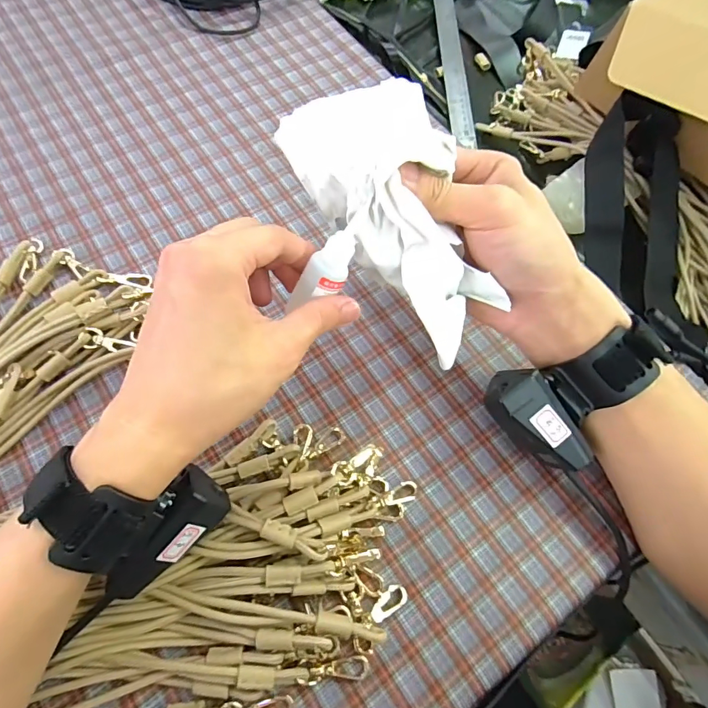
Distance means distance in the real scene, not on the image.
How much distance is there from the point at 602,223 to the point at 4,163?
54.2 centimetres

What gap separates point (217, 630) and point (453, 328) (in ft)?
0.727

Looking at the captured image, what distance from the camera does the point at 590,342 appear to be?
10.14 inches

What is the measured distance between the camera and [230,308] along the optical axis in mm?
201

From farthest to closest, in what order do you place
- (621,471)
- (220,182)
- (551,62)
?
(551,62)
(220,182)
(621,471)

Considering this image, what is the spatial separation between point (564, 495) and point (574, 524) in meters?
0.019

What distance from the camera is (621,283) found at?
429 mm

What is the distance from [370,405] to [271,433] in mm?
74

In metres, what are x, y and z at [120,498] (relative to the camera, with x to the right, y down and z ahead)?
(-0.102, 0.063, 0.185)

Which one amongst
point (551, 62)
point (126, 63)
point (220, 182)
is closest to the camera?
point (220, 182)

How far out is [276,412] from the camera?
308mm

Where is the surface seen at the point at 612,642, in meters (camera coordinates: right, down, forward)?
(0.438, 0.491, 0.763)

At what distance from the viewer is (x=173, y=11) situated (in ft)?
1.556

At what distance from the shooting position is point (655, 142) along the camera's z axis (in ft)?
1.377

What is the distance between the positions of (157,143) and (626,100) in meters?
0.453

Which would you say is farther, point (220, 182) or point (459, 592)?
point (220, 182)

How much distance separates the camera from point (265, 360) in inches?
8.37

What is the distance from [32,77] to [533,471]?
1.891 ft

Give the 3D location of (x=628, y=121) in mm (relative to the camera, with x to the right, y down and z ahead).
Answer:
(270, -229, 442)

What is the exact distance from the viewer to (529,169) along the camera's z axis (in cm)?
49.5

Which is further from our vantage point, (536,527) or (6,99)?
(6,99)

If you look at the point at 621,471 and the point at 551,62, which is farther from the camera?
the point at 551,62

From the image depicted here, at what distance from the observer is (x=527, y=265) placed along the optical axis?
24.2 centimetres
